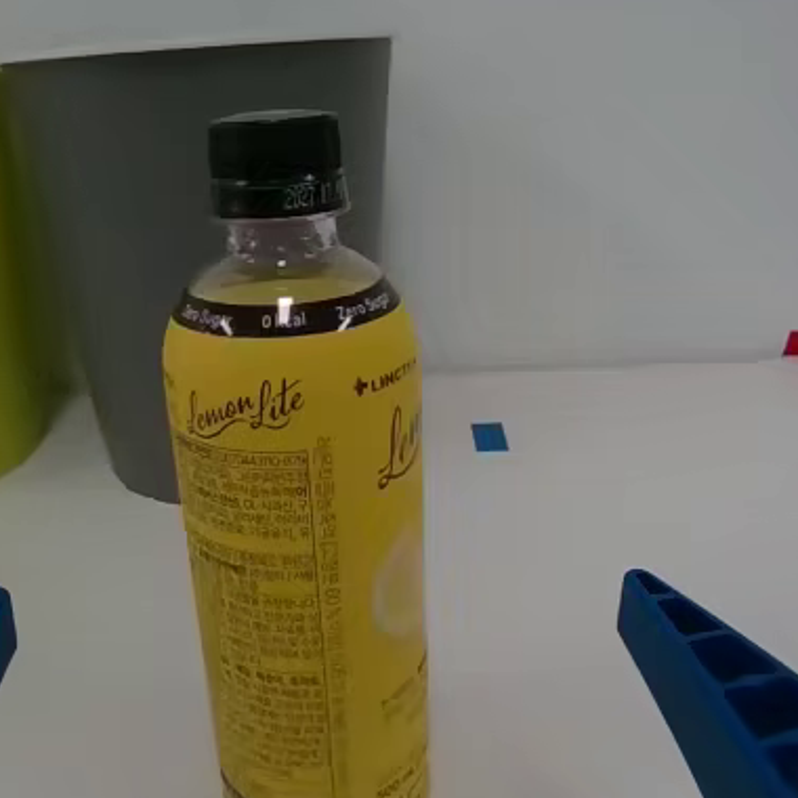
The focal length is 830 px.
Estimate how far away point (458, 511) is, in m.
0.413
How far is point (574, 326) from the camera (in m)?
0.576
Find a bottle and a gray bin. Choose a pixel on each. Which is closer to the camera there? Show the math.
Bottle: at (295, 416), depth ~ 17.6 cm
Gray bin: at (120, 175), depth ~ 35.8 cm
Compare the depths: 17.6 < 35.8
Answer: bottle
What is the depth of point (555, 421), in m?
0.503
